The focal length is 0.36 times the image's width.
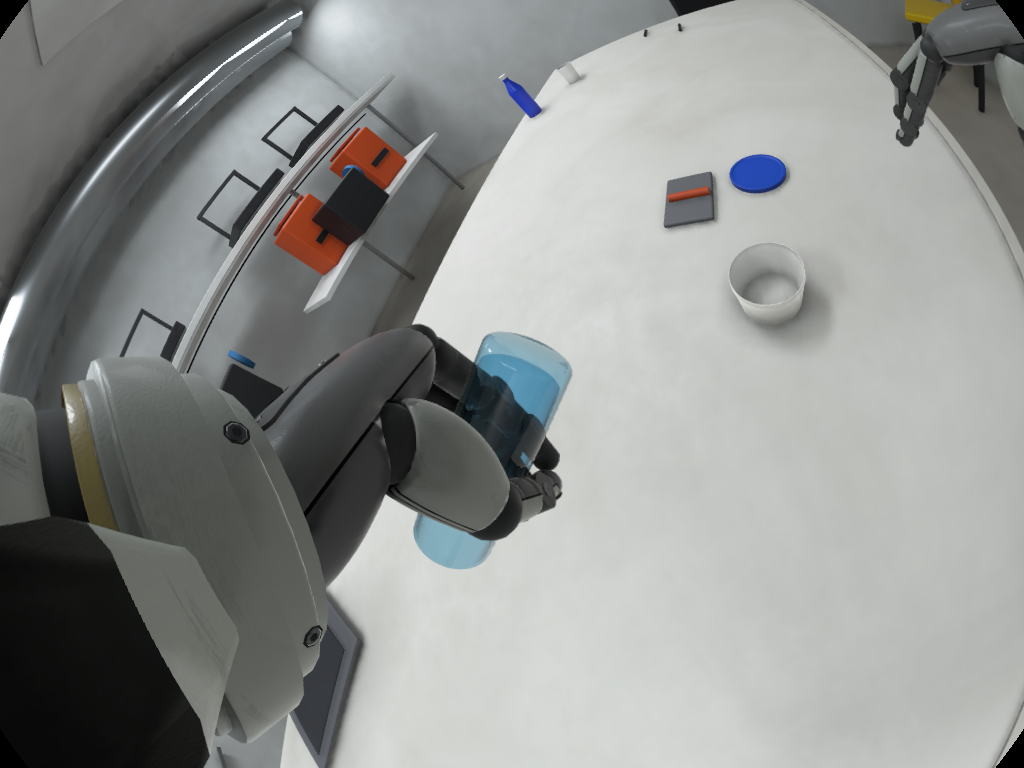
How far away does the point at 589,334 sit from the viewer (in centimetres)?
56.3

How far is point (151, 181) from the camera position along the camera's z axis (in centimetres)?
167.6

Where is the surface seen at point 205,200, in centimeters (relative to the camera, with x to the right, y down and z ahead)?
(-255.4, -152.9, 208.5)

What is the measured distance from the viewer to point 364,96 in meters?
2.280

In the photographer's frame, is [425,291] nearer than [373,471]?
No

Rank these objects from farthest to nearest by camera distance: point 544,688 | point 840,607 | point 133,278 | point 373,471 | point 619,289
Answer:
point 133,278 > point 619,289 > point 544,688 > point 840,607 > point 373,471

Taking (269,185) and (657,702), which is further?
(269,185)

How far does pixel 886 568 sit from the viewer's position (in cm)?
18.7

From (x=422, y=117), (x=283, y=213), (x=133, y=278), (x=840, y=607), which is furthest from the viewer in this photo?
(x=422, y=117)

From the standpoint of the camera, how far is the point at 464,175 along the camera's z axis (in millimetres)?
3826

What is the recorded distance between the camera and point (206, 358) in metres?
2.252

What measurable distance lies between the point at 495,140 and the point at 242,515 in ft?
13.309

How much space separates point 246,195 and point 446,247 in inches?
75.42

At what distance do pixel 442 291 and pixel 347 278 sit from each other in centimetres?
266.7

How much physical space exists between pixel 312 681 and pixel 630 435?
90.8cm

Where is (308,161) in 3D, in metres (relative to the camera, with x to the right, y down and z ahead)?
(-1.466, -1.603, 2.068)

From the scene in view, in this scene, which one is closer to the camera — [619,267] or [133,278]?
[619,267]

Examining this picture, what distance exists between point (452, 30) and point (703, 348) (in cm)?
342.9

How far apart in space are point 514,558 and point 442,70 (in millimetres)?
3767

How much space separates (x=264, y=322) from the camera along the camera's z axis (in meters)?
2.608

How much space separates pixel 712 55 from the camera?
68.3 centimetres

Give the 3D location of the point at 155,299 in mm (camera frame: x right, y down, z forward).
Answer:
(-2765, -655, 1888)

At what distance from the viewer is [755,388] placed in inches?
14.21
